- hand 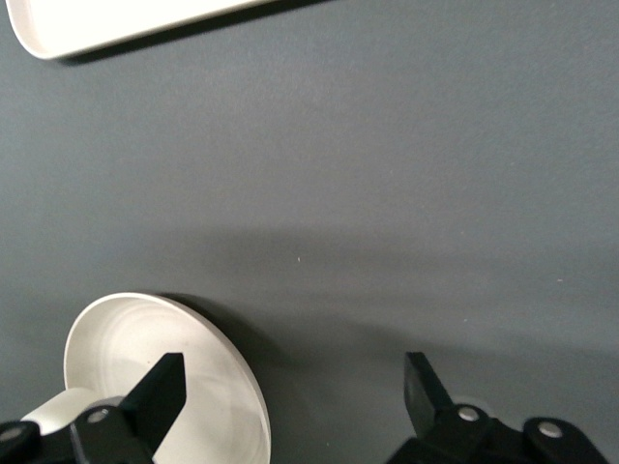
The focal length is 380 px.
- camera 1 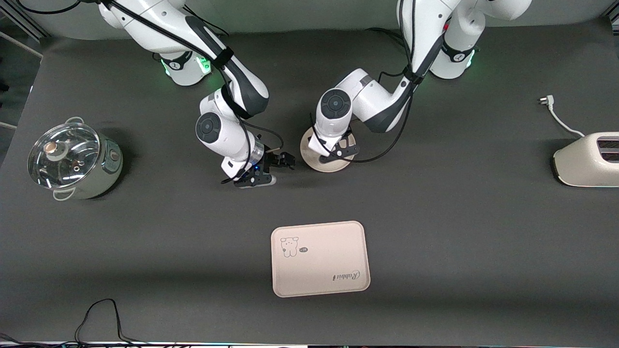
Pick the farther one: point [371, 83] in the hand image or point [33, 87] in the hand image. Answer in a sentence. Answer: Point [33, 87] in the hand image is deeper.
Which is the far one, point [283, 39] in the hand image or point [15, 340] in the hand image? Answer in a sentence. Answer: I'd go with point [15, 340] in the hand image.
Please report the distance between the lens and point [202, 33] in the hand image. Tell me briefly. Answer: About 24.1 cm from the camera.
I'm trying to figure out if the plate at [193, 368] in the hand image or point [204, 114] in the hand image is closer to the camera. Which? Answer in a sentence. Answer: It's point [204, 114] in the hand image.
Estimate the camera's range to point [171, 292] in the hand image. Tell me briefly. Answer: About 29.4 cm.
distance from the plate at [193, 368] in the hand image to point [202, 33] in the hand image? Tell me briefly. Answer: Somewhere around 24.3 cm.
